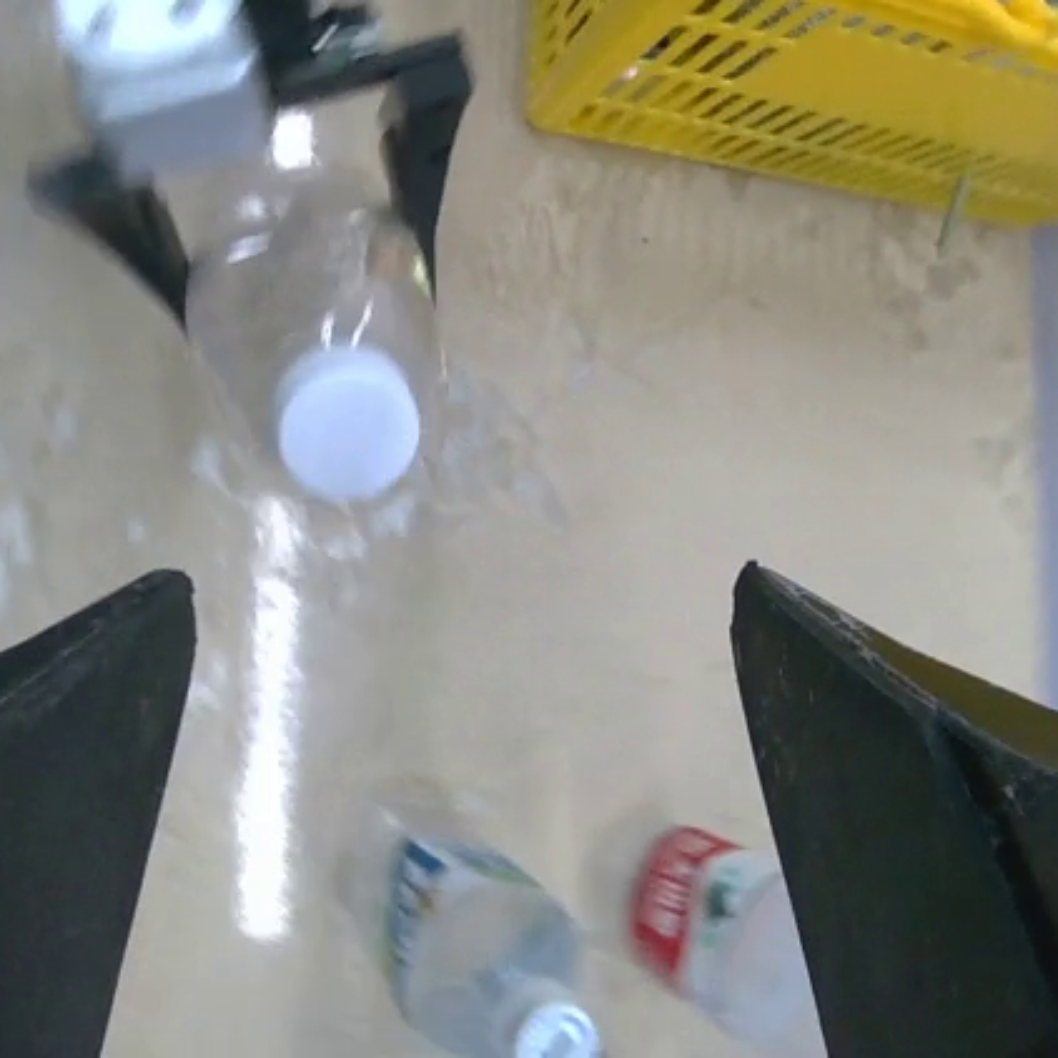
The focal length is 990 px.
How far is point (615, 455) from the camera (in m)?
0.570
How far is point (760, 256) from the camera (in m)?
0.614
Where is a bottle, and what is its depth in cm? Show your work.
Position in the image: (480, 951)
Endpoints: (389, 979), (554, 900)
Span in the image = sqrt((554 - 389)**2 + (979 - 900)**2) = 183 px
Actual span ~ 7.1 cm
Distance from the camera = focal length * actual span / span in the image = 990 * 7.1 / 183 = 38.4 cm
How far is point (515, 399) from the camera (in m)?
0.551
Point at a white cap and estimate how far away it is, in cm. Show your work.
Position in the image: (344, 404)
Endpoints: (348, 349), (348, 500)
Span in the image = 500 - 349 = 151 px
Actual span ~ 4.3 cm
Distance from the camera = focal length * actual span / span in the image = 990 * 4.3 / 151 = 28.2 cm
